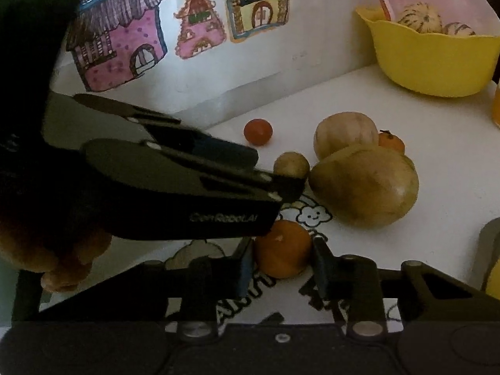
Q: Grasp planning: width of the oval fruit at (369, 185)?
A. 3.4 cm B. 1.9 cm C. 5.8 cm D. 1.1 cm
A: C. 5.8 cm
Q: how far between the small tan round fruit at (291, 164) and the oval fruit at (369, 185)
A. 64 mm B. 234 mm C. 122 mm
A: A. 64 mm
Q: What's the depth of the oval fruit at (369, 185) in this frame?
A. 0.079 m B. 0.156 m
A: B. 0.156 m
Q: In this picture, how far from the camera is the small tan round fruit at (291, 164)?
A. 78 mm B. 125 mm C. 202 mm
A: C. 202 mm
